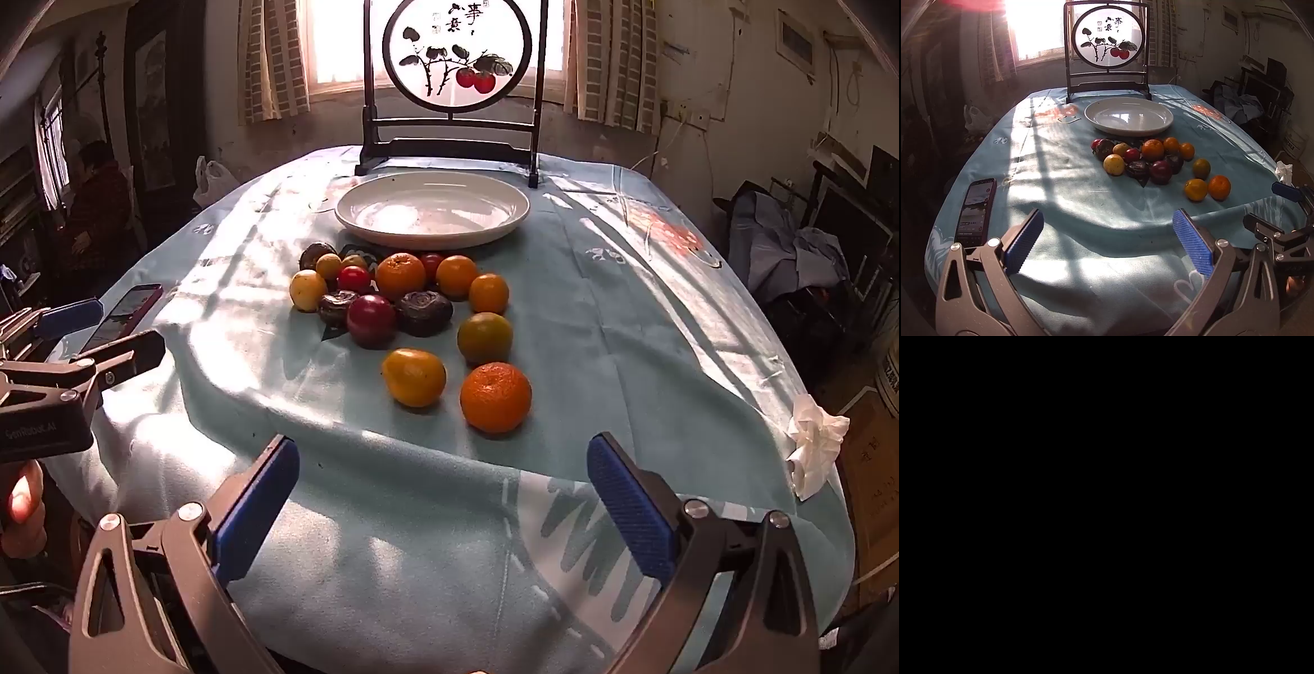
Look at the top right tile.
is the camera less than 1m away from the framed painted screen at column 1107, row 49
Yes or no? yes
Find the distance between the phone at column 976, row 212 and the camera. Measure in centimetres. 20.3cm.
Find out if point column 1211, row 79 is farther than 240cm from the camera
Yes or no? no
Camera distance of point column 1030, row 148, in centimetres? It's roughly 35.1cm from the lens.
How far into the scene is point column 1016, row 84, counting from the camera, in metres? 1.081m.
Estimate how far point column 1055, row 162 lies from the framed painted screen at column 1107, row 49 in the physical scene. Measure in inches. Close to 21.0in.
